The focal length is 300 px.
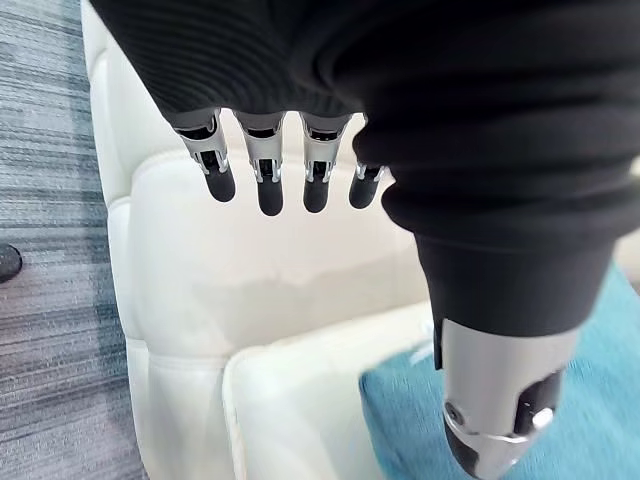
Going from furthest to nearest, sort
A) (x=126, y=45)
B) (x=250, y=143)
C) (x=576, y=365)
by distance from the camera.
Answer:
(x=576, y=365) > (x=250, y=143) > (x=126, y=45)

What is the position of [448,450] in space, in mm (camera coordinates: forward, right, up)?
(171, 68, -114)

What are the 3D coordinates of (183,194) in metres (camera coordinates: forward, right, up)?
(0.249, -0.119, 0.045)

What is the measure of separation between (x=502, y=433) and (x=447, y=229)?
49 mm

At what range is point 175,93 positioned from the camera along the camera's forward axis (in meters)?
0.076

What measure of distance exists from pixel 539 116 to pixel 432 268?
30mm

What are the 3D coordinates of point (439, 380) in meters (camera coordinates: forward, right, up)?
(0.197, 0.073, -0.085)

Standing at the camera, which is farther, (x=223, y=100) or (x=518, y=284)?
(x=223, y=100)

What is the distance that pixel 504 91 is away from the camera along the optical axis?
0.042 m

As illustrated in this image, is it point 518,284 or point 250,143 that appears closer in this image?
point 518,284

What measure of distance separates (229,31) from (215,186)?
0.344 feet

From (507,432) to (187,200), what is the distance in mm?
251

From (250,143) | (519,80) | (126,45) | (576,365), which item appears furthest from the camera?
(576,365)

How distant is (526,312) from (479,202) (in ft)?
0.070

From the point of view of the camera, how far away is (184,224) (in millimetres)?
248

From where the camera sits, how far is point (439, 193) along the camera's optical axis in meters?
0.052

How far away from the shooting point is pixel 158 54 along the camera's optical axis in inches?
2.46

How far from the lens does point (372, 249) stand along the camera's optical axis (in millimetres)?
310

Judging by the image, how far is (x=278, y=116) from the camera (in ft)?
0.346

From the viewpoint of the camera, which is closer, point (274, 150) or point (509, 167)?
point (509, 167)

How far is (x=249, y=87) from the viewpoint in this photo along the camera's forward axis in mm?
73

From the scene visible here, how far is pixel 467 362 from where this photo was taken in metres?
0.063

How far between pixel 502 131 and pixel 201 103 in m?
0.073
